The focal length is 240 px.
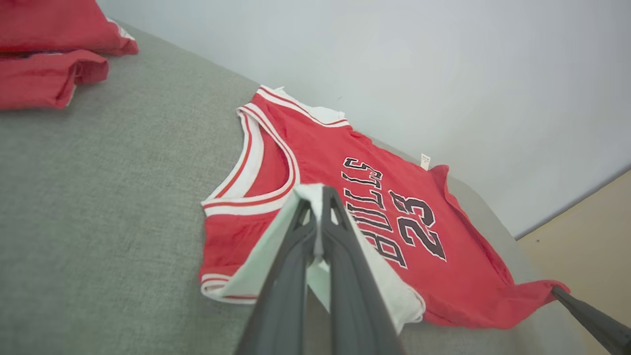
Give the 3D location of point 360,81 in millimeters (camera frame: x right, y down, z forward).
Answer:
(108, -271, 596)

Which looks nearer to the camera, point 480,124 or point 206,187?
point 206,187

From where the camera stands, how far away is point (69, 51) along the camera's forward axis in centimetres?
20.0

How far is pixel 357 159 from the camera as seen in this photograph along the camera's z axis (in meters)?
0.347

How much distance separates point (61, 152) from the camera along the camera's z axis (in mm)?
157

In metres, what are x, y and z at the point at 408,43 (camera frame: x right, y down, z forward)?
(0.215, -0.342, 0.551)

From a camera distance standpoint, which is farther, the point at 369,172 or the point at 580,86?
the point at 580,86

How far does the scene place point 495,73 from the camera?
62.0 centimetres

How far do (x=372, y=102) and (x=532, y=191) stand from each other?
2.849 feet

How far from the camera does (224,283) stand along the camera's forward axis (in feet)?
0.501

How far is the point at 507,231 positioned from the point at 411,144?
34.5 cm

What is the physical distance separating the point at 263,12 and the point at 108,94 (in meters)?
0.395

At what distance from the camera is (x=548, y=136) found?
2.581ft

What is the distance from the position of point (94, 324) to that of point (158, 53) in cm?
32.7

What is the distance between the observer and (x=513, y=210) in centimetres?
104.9

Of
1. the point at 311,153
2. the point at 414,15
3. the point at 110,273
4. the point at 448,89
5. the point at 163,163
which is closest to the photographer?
the point at 110,273

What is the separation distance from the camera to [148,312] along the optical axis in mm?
134

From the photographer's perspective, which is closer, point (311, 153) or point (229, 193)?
point (229, 193)

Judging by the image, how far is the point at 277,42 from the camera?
51.7cm

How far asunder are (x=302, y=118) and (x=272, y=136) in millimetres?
81

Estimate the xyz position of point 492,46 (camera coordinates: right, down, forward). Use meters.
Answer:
(0.438, -0.356, 0.573)

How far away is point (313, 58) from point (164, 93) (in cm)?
39.1

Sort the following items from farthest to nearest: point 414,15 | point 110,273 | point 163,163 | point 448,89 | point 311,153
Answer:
point 448,89 > point 414,15 > point 311,153 > point 163,163 > point 110,273
